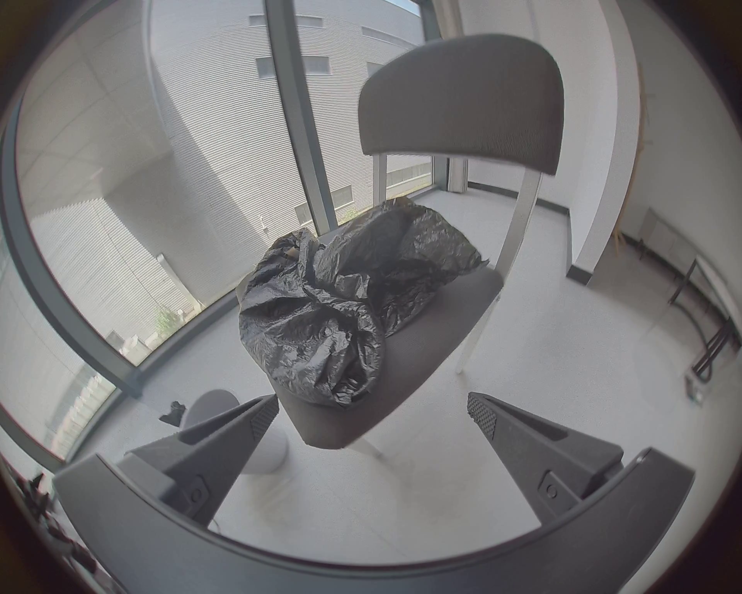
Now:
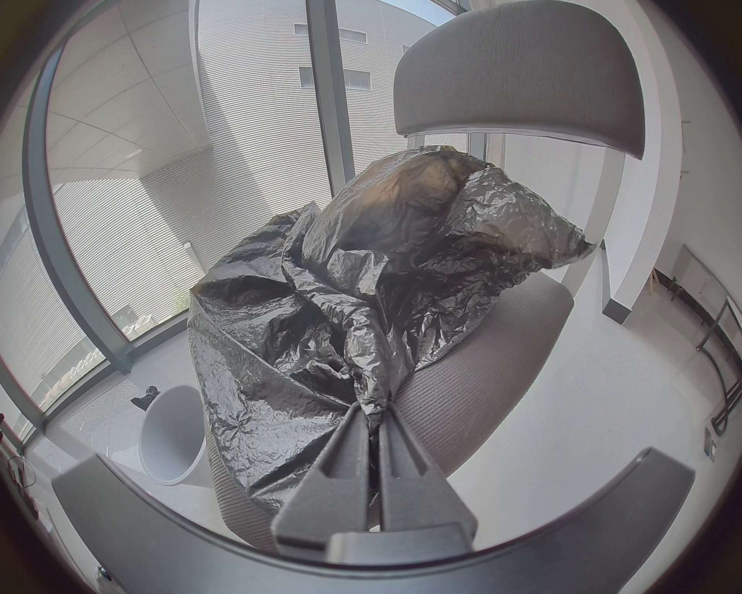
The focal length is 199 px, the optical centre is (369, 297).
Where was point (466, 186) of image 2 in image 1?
[410, 228]
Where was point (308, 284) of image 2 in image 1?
[328, 299]
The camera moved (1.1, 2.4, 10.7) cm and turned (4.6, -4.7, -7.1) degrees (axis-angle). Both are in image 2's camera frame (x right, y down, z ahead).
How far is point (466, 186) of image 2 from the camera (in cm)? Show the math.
Same point in image 1: (410, 228)
Lens distortion: too large to triangulate
Depth: about 12.1 cm
